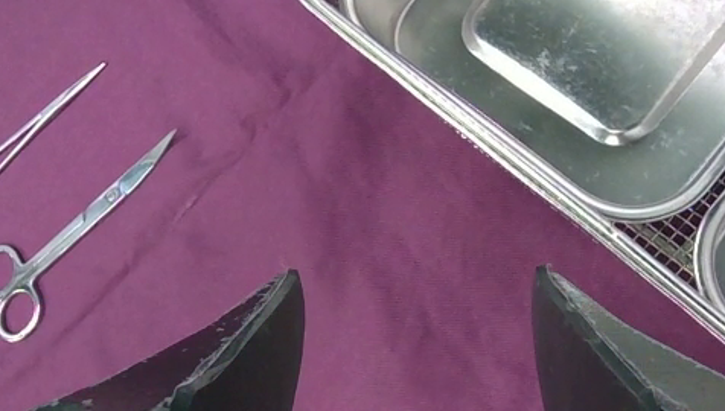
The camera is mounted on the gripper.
range to pixel (98, 184) (m): 0.342
farther of pixel (12, 219) and pixel (701, 271): pixel (12, 219)
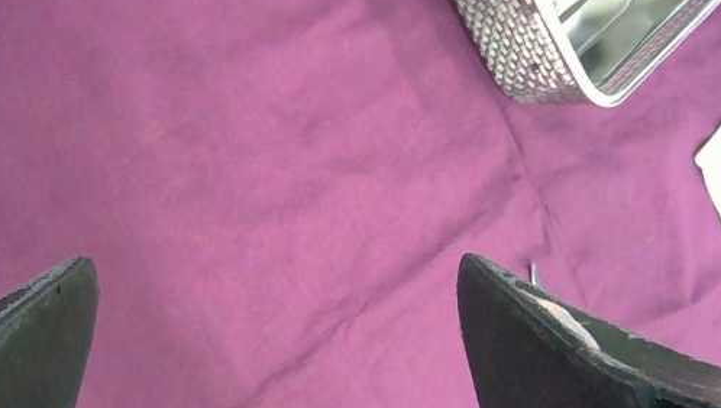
range to pixel (15, 55) (m): 0.266
farther of pixel (193, 93) and pixel (498, 360): pixel (193, 93)
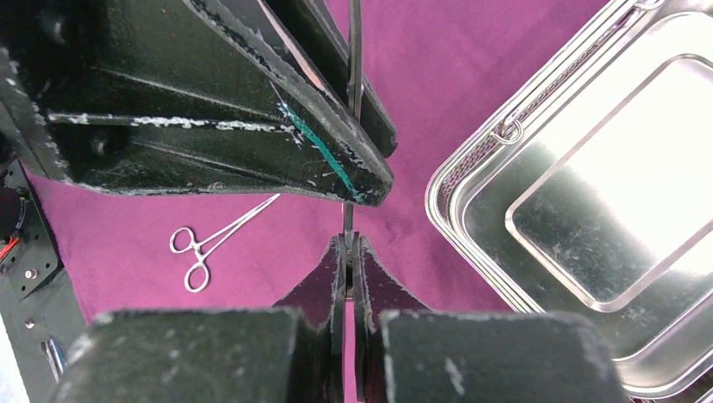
range to pixel (342, 29) (m): 0.343
farther of pixel (700, 137) and pixel (76, 143): pixel (700, 137)
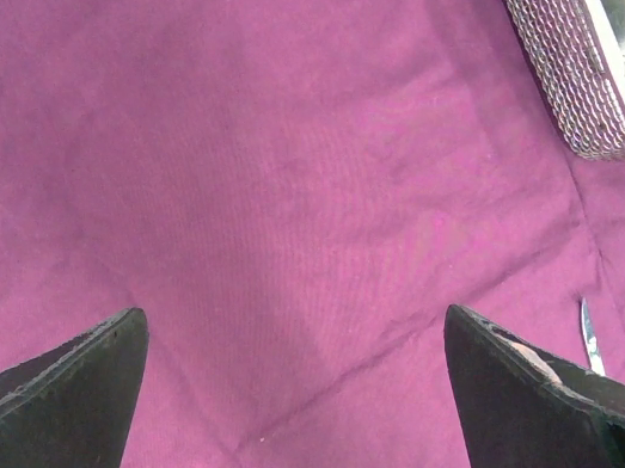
range to pixel (471, 248) (m): 0.369
farther of pixel (152, 77) and pixel (465, 256): pixel (465, 256)
